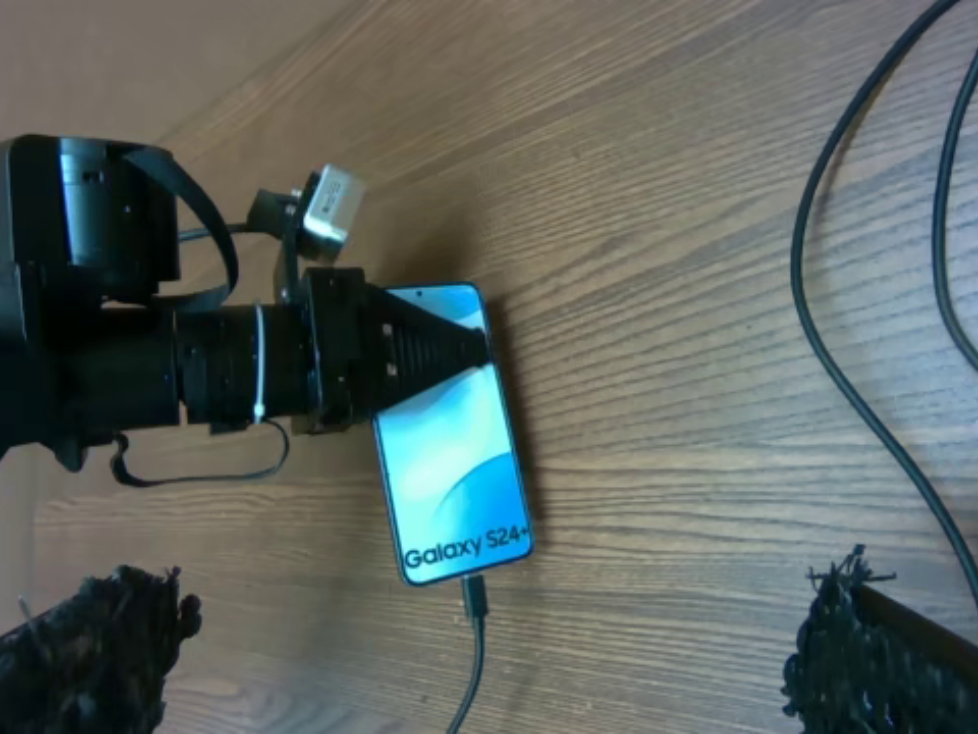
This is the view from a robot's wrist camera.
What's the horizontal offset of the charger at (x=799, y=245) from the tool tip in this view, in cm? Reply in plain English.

Centering the tool tip on the charger at (x=799, y=245) calls for a sideways translation of 14 cm to the right.

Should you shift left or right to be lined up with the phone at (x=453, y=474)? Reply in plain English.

To line up with the phone at (x=453, y=474), the gripper must shift left.

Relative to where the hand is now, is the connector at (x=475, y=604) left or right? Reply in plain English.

To bring the tool in line with the connector at (x=475, y=604), nudge it left.

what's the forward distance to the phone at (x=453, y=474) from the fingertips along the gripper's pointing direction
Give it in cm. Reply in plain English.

In the gripper's forward direction, the gap from the tips to the phone at (x=453, y=474) measures 23 cm.

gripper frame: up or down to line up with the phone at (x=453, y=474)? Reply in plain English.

In the gripper frame, the vertical direction toward the phone at (x=453, y=474) is down.

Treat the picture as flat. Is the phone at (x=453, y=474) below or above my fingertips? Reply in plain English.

In the picture, the phone at (x=453, y=474) is above the fingertips.

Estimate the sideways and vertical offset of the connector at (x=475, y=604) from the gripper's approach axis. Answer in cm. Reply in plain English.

The in-plane displacement from the gripper axis to the connector at (x=475, y=604) amounts to 1 cm to the left and 21 cm down.

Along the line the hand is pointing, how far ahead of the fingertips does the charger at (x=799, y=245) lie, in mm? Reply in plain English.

To be level with the charger at (x=799, y=245), the gripper must still advance 233 mm.

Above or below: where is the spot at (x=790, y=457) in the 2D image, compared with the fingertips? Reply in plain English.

The spot at (x=790, y=457) appears above the fingertips in the 2D image.

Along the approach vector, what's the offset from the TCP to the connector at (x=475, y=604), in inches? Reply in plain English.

Projected onto the approach axis, the distance from the fingertips to the connector at (x=475, y=604) comes to 8 in.

